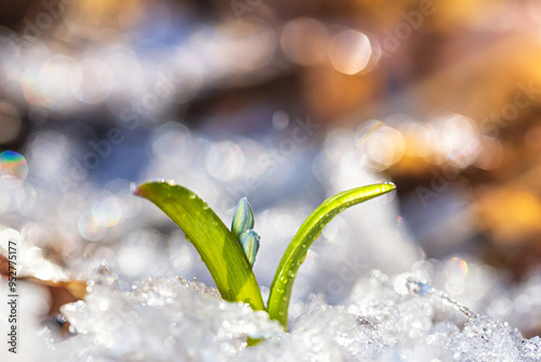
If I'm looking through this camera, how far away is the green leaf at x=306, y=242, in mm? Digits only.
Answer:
191
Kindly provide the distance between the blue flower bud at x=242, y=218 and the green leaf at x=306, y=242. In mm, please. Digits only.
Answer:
17
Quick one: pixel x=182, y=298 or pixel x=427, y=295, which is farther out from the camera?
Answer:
pixel x=427, y=295
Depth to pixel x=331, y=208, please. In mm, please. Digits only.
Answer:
189
